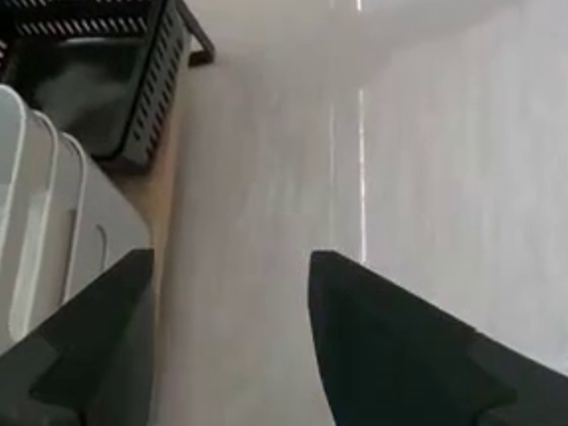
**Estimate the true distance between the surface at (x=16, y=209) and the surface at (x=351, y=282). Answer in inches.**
around 6.7 inches

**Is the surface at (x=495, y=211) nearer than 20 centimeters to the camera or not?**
nope

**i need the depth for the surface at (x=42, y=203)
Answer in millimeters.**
around 241 millimeters

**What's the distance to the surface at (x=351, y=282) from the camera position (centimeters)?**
around 9.5 centimeters

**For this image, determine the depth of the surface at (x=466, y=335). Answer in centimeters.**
around 7.9 centimeters

